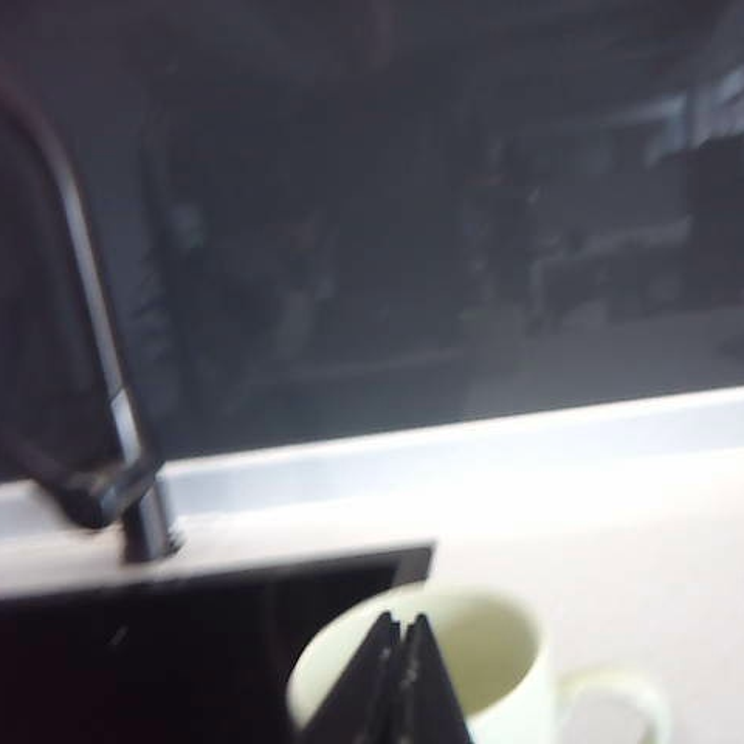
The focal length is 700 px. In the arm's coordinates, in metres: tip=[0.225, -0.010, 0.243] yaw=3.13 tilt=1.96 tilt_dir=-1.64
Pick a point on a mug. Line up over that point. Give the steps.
Mug: at (496, 650)
Going straight down, the gripper lands: below the picture
Offset right in the picture ≈ 0.002 m
Offset up in the picture ≈ 0.164 m
Picture right, in the arm's axes = (cos(yaw), sin(yaw)) = (cos(3.13), sin(3.13)) = (-1.000, 0.012)
Picture up, in the arm's axes = (-sin(yaw), cos(yaw)) = (-0.012, -1.000)
Move = offset right * picture right + offset up * picture up = 0.002 * (-1.000, 0.012) + 0.164 * (-0.012, -1.000) = (-0.004, -0.164) m
Goal = tip + move = (0.225, -0.010) + (-0.004, -0.164) = (0.221, -0.174) m
Length of the move = sqrt((-0.004)^2 + (-0.164)^2) = 0.164 m
Lined up to begin with (within 0.02 m)? 0.164 >= 0.02, so no
